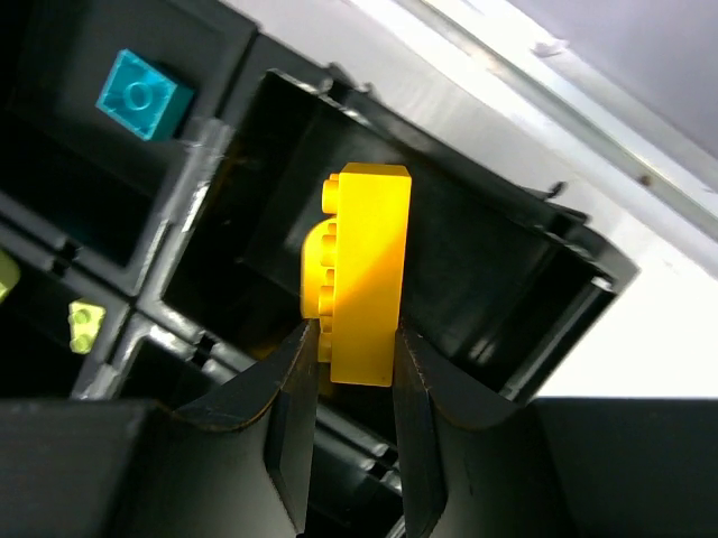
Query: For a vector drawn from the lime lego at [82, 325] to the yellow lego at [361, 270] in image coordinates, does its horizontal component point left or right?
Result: right
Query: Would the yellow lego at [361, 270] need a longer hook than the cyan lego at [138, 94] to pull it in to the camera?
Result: no
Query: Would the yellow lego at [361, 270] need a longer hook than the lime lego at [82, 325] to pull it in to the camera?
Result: no
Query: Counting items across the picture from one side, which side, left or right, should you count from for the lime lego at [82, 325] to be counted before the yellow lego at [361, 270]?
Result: left
